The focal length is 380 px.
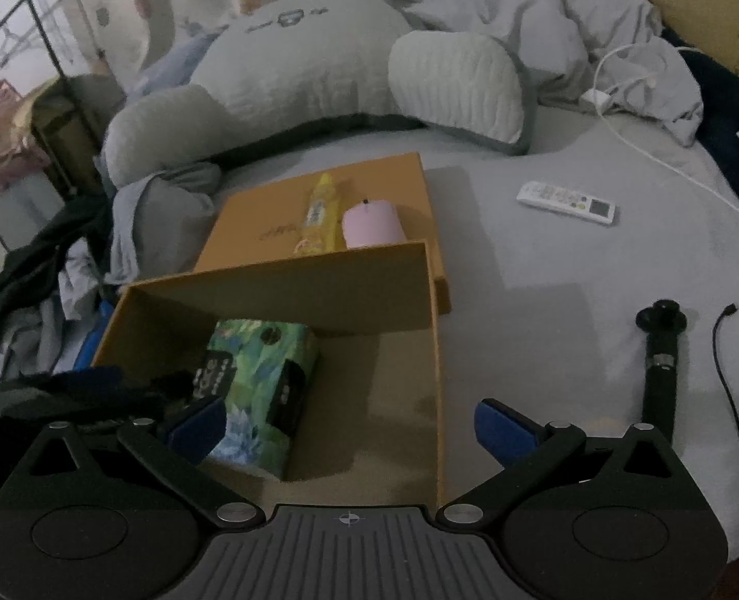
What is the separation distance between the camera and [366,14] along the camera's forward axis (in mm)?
552

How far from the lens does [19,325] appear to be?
0.426m

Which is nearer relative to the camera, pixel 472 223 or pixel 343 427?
pixel 343 427

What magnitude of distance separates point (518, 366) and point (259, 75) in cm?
59.9

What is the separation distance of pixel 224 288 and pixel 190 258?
8.88 inches

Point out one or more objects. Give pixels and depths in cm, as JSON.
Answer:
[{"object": "box lid", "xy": [263, 220], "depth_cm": 46.7}, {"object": "yellow bottle", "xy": [322, 213], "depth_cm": 38.7}, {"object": "white remote", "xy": [566, 202], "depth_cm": 42.0}, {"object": "large grey pillow", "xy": [314, 66], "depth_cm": 55.3}, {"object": "pink mouse", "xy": [373, 225], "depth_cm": 35.6}, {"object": "black stick handle", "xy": [661, 364], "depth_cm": 24.8}]

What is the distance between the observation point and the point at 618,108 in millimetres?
585

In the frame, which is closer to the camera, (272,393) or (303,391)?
(272,393)

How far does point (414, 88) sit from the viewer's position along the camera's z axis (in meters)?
0.544

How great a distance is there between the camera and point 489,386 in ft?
1.012

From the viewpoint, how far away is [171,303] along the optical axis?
0.332 metres

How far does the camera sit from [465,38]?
47.6 centimetres

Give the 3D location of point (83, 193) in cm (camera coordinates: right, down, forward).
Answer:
(-113.9, -44.1, 119.6)

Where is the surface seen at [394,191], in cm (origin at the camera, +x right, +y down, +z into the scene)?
(3.0, -12.7, 44.2)

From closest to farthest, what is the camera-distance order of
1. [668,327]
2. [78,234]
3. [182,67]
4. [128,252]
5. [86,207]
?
[668,327] → [128,252] → [78,234] → [86,207] → [182,67]

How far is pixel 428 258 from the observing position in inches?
10.37

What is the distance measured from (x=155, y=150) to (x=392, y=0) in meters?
0.714

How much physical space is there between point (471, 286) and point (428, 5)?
74.1cm
